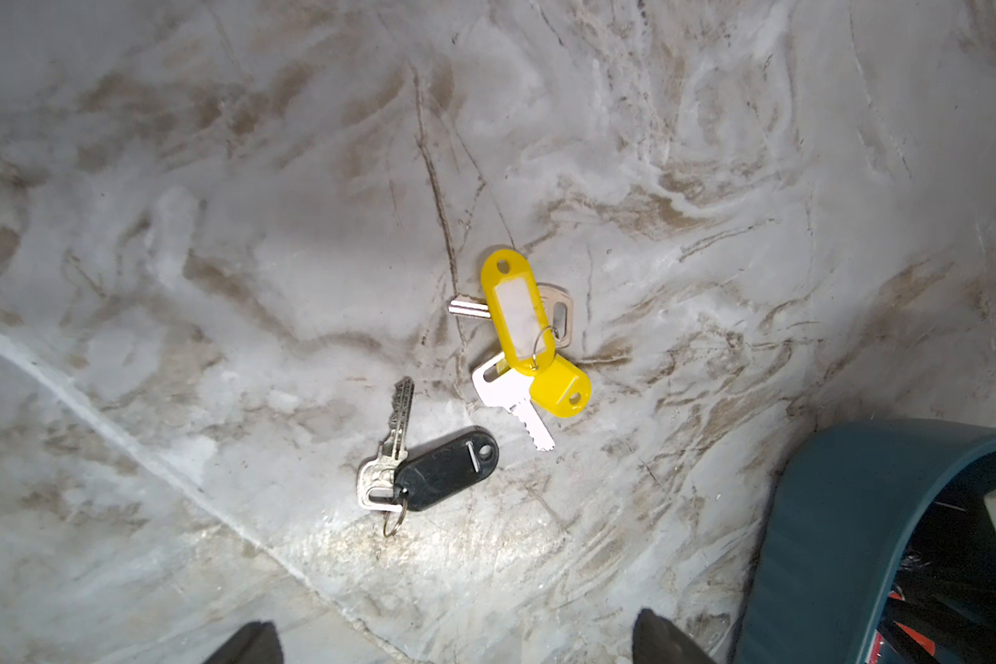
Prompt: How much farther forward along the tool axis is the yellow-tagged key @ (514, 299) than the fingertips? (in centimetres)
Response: 10.8

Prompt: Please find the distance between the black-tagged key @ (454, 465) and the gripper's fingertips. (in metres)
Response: 0.093

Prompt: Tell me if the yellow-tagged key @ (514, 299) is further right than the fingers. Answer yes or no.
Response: yes

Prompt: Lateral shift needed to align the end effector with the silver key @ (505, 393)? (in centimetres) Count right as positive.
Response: +2.0

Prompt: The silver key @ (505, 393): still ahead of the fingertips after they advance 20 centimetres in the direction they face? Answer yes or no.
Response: no

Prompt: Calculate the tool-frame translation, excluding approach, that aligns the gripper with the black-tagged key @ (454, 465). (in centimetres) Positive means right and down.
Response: (-0.2, +2.1)

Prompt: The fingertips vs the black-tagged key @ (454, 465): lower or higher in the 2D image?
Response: lower

